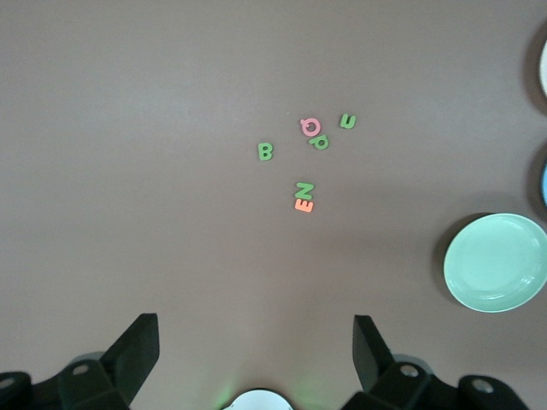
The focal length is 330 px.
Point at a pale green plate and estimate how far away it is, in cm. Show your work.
Position in the image: (498, 262)
Edge pixels: (495, 213), (495, 312)
Apparent size = 312 - 213 = 99 px
Physical size ≈ 19.8 cm
Distance from the camera = focal length × physical size / apparent size = 330 × 19.8 / 99 = 66.0 cm
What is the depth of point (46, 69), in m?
0.613
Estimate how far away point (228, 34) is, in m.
0.586
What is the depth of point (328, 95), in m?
0.599
